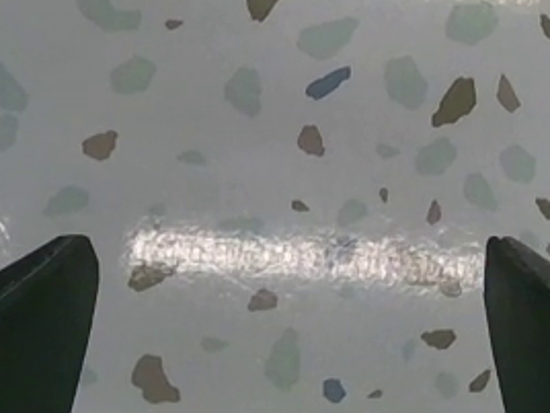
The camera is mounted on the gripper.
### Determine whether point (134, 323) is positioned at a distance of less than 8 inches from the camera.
No.

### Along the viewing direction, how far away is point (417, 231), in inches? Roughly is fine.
About 11 inches.

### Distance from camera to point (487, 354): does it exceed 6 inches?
Yes.

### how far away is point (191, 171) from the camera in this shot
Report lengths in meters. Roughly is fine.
Its depth is about 0.26 meters.

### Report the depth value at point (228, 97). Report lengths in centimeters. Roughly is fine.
25 centimeters or so.

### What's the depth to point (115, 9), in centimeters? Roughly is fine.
Close to 24 centimeters.

